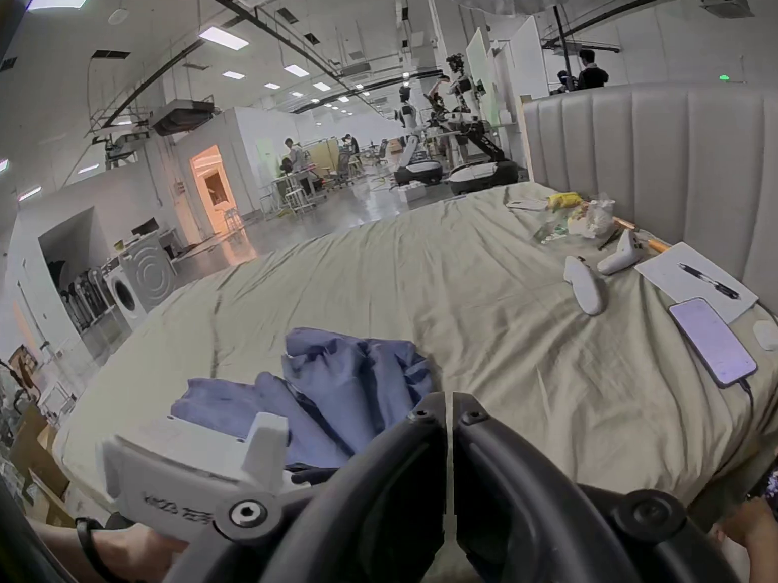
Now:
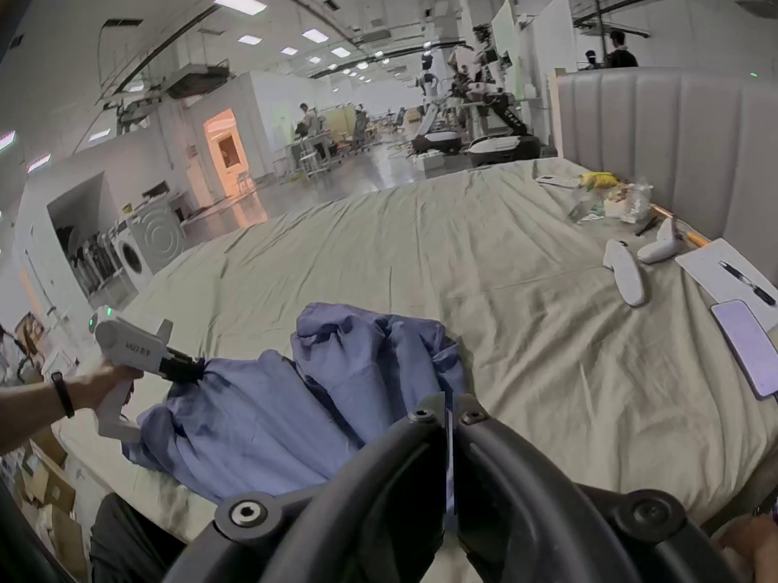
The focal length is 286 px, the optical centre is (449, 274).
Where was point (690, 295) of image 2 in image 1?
[648, 299]
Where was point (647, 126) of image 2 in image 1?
[604, 144]
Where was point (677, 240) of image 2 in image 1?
[636, 249]
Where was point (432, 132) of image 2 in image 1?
[414, 163]
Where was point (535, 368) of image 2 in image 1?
[496, 376]
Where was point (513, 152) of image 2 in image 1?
[491, 178]
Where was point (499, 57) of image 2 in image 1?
[473, 86]
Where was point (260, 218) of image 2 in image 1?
[249, 254]
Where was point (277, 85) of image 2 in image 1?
[261, 120]
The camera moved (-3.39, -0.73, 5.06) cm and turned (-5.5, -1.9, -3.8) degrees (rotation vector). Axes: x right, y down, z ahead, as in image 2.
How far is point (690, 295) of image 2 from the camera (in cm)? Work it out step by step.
Same point in image 1: (648, 299)
Lens distortion: too large to triangulate
Depth ≈ 33.9 cm
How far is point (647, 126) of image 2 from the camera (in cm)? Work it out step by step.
Same point in image 1: (604, 144)
Lens distortion: too large to triangulate
Depth ≈ 53.1 cm
